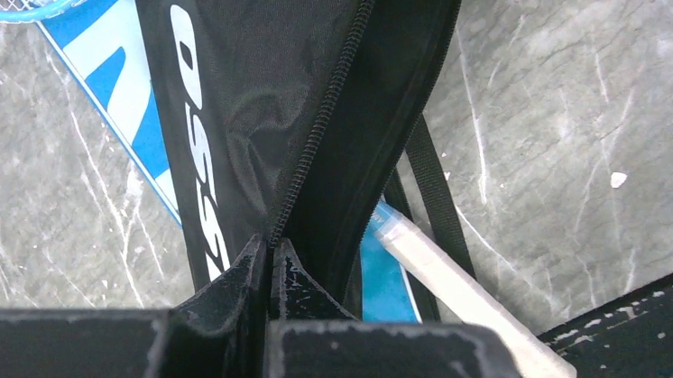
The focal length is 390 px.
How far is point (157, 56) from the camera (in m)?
0.263
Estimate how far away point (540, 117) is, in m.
0.249
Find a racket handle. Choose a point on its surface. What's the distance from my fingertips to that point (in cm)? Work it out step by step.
Where the fingertips would meet: at (273, 243), depth ≈ 14.9 cm
Racket handle: at (549, 374), depth ≈ 25.0 cm
Ahead = object depth − fingertip depth = 25.0 − 14.9 = 10.1 cm
Right of the fingertips ≈ 17.5 cm
Down from the fingertips ≈ 9.8 cm
Total distance = √(ahead² + right² + down²) = √(10.1² + 17.5² + 9.8²) = 22.5 cm
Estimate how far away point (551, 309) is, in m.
0.271
